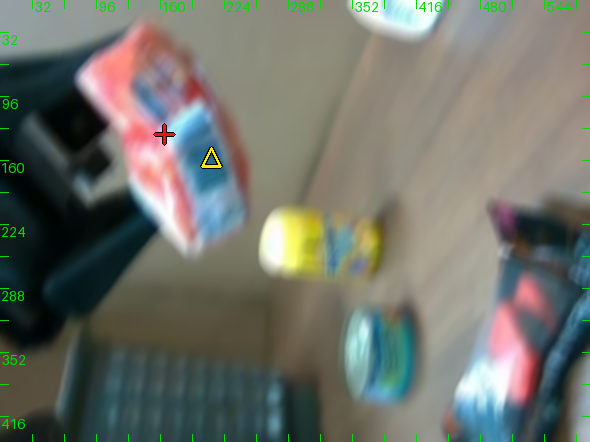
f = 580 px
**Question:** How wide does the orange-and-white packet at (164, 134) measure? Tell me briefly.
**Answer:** 0.033 m or so.

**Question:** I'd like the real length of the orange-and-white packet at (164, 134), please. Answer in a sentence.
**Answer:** My estimate is 0.065 m.

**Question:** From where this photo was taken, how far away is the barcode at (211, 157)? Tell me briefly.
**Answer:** Somewhere near 0.176 m.

